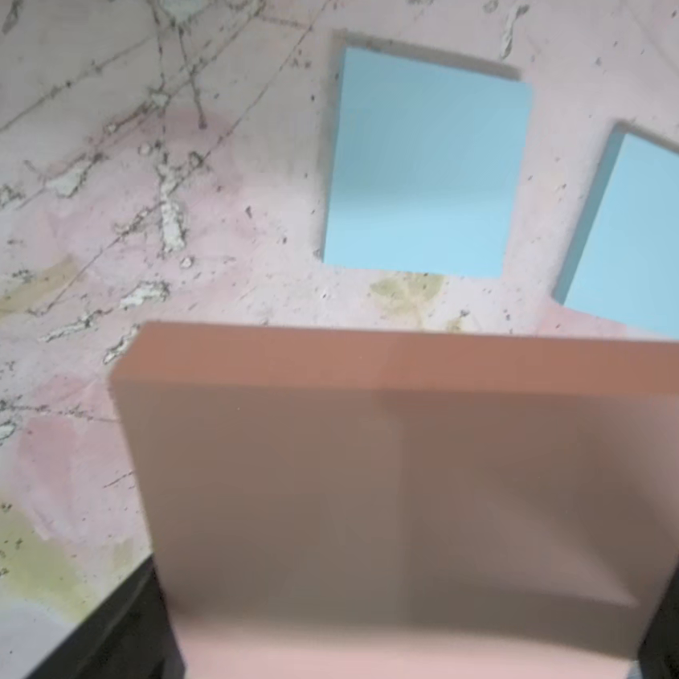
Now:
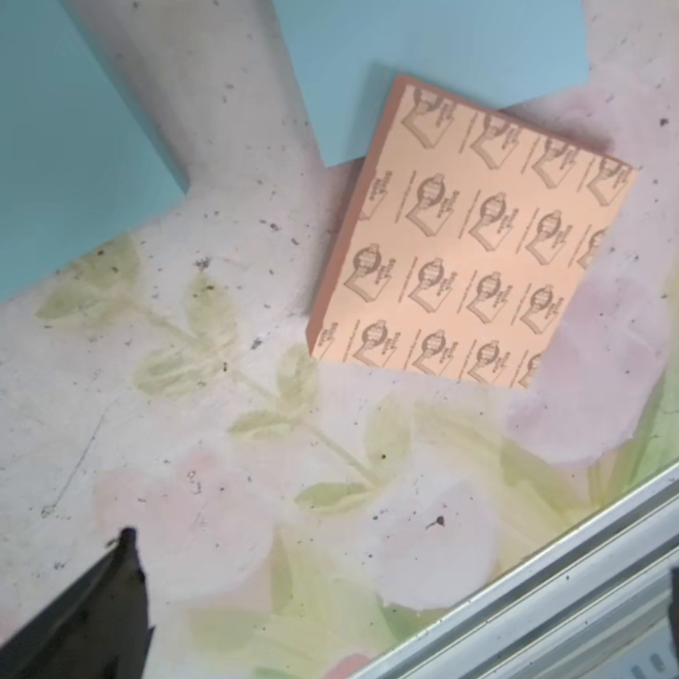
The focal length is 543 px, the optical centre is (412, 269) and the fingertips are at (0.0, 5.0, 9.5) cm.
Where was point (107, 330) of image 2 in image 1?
[393, 317]
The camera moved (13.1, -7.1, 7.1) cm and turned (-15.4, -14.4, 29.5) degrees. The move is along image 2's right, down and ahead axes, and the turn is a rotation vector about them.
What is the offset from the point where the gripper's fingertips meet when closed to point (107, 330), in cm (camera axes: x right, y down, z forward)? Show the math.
Same point in image 1: (393, 317)
Lens distortion: small
Corrected for the turn = (393, 317) rotated by (15.4, 14.4, -29.5) degrees = (516, 142)
Parallax in x = 516 - 107 = 409 px
Pixels from centre = 516 - 412 = 104 px
Depth = (focal length * move right - pixels from centre * move ahead) / parallax = (543 * 13.1 - 104 * 7.1) / 409 = (7113.3 - 738.4) / 409 = 6374.9 / 409 = 15.6 cm
Right of the camera = (x - centre x) * depth / focal length = (107 - 412) * 15.6 / 543 = -8.8 cm
Down from the camera = (y - centre y) * depth / focal length = (330 - 269) * 15.6 / 543 = 1.8 cm
From the fingertips = (right, down, depth) - fingertips = (-8.8, 1.8, 15.6) - (0.0, 5.0, 9.5) = (-8.8, -3.2, 6.1) cm
Between the fingers? no
